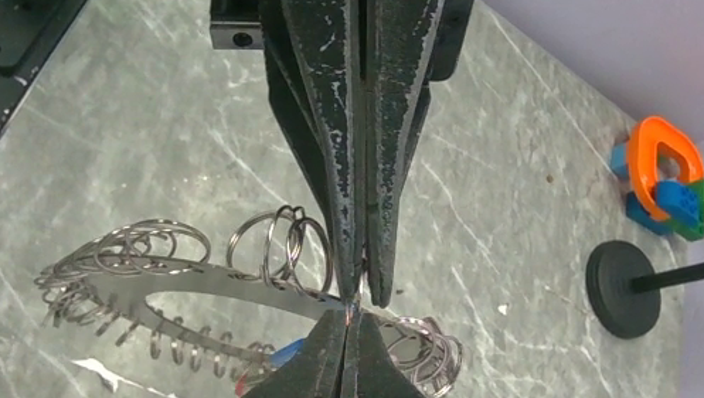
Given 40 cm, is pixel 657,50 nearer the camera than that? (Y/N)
N.

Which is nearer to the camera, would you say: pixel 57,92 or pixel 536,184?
Pixel 57,92.

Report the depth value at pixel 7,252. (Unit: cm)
39.5 cm.

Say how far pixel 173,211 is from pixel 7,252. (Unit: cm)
11.0 cm.

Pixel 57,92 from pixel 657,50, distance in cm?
65.4 cm.

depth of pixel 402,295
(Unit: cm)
53.1 cm.

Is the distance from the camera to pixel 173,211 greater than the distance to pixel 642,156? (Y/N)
N.

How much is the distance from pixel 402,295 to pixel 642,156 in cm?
36.5 cm.

